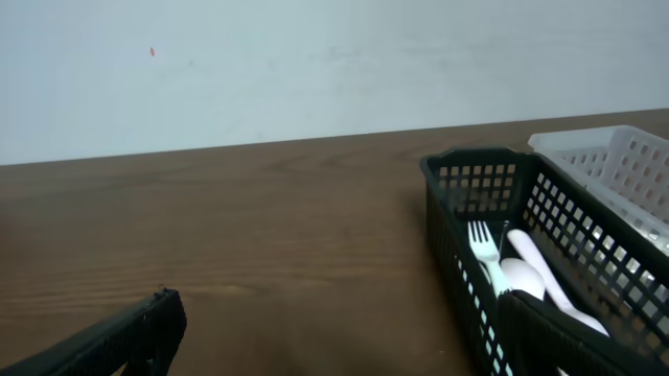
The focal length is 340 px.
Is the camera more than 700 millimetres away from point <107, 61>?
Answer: no
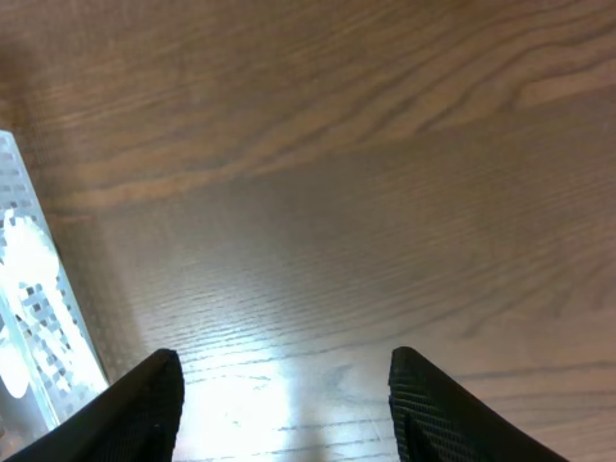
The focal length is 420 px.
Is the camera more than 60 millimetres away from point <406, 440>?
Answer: yes
